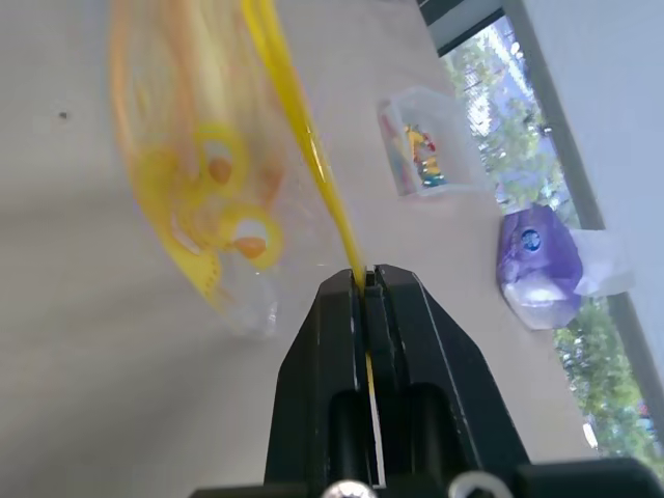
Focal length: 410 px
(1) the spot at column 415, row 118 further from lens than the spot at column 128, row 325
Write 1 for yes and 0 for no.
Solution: 1
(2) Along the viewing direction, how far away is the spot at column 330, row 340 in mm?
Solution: 69
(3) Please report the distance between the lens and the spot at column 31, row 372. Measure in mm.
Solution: 145
